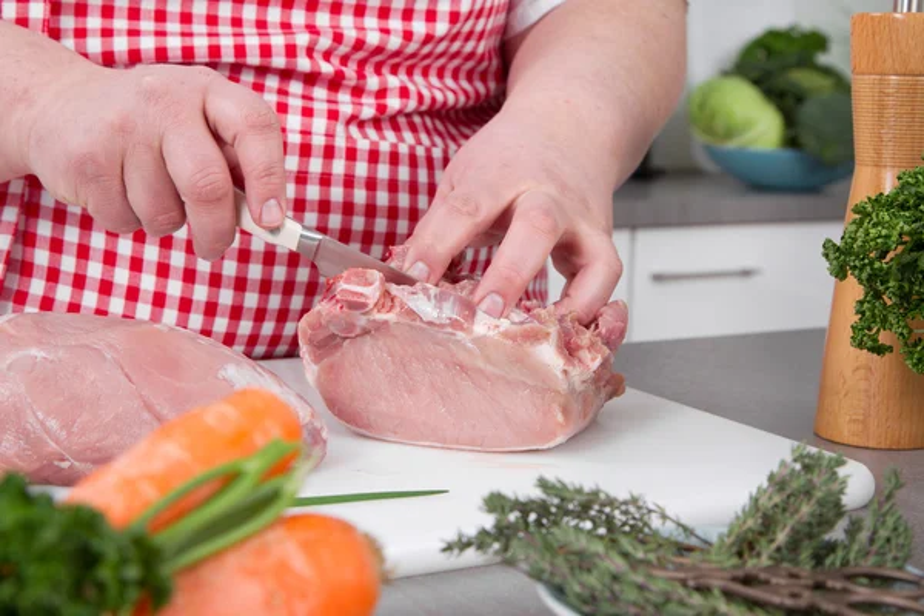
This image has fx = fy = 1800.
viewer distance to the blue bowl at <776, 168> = 291.7 centimeters.
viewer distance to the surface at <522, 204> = 168.6 centimeters.
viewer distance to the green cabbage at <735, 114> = 299.3 centimeters.
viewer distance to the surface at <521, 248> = 165.3 centimeters.
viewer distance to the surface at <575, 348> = 165.2 centimeters.
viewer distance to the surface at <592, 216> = 174.0 centimeters.
